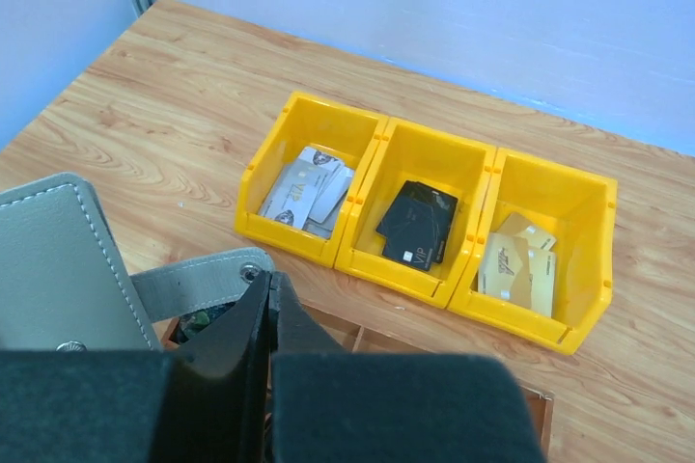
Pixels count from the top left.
Q: how much distance between gripper fingers and the grey card holder seen at 13,256
Use millimeters. Just the number.
A: 80
Q: Where does the strap seen at 184,286 sit laterally compared with the fingertips, in millimeters? Just the number. Positive means right.
A: -32
